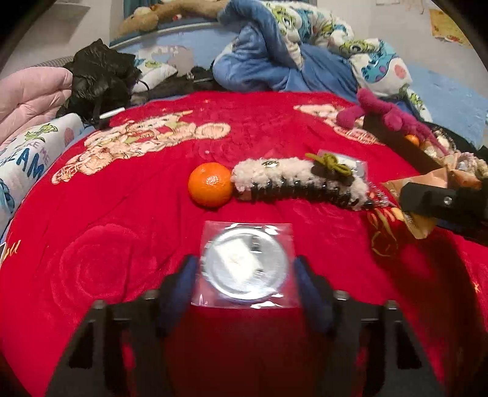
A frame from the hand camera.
If the camera image is displayed rotated a half-turn, which side, right or left, would the tangerine located at [209, 184] be on relative to the fluffy hair clip?
right
If this photo were flipped upside down, would the tangerine located at [209, 184] appear above the bagged round badge?
no
If someone who confuses left with right were asked to point at the object on the right here, which would they point at, the tangerine located at [209, 184] or the fluffy hair clip?
the tangerine
